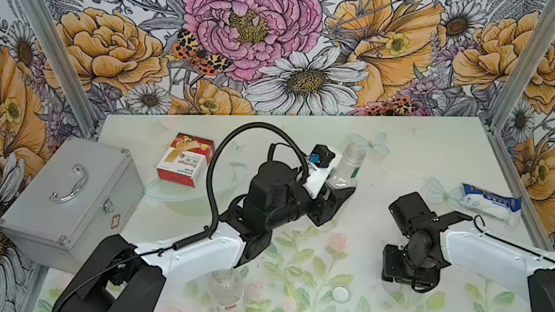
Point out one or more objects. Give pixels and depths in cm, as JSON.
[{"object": "blue white bandage packet", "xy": [507, 208], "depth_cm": 101.6}]
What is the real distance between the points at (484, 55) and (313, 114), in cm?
48.0
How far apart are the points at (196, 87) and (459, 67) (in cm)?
71.5
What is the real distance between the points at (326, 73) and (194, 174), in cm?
44.1
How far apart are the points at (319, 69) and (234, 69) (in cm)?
22.9
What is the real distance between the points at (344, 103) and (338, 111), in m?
0.037
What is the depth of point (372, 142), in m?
1.195
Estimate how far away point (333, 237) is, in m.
1.002
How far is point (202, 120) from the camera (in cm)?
125.9
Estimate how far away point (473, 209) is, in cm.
102.7
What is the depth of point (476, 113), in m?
1.281
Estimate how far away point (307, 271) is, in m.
0.945
